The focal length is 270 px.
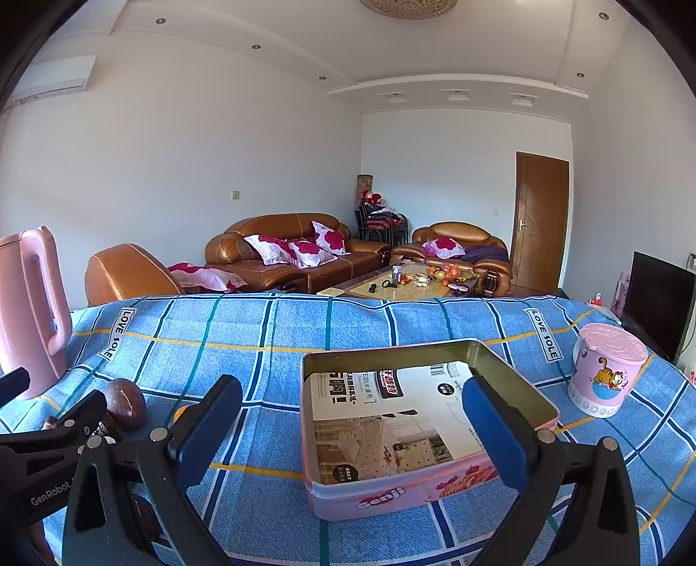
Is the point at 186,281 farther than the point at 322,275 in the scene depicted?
No

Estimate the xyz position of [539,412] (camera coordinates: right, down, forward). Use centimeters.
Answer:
(16.3, 9.7, 17.3)

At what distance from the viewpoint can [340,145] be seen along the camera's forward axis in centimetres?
365.5

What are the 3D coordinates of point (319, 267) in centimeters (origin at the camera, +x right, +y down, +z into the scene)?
(-28.6, -28.7, 238.7)

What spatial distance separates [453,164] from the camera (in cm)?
355.8

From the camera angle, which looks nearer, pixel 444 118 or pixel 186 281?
pixel 186 281

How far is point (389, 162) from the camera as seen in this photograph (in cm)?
402.3

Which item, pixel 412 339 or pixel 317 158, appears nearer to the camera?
pixel 412 339

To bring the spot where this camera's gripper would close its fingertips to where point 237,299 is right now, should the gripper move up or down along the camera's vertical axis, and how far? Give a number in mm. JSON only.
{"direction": "up", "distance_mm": 37}

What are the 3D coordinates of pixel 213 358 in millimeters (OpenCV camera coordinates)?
(-161, 69, 280)

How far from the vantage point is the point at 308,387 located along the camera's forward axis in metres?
0.26

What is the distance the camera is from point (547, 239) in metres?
3.18

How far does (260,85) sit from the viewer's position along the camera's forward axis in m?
2.17

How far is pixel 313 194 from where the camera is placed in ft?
11.16

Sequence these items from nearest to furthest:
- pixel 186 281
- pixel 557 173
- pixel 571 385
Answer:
pixel 571 385 → pixel 186 281 → pixel 557 173

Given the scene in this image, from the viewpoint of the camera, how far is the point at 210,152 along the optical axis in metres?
2.00

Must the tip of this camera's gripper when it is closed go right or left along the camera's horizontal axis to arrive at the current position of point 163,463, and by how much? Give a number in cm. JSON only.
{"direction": "left", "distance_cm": 5.0}

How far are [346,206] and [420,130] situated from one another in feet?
5.97

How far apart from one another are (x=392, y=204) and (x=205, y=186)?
9.786 feet

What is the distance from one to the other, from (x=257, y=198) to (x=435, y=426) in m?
2.93

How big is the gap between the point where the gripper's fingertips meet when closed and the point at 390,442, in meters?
0.11

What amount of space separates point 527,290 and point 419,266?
7.920ft

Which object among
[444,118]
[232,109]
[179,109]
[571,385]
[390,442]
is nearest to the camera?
[390,442]

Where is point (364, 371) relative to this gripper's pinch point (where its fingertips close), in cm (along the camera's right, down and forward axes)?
(1.3, 3.9, 14.7)

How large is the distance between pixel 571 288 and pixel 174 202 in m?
4.83

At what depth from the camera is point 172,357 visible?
269 millimetres

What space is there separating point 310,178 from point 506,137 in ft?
10.02
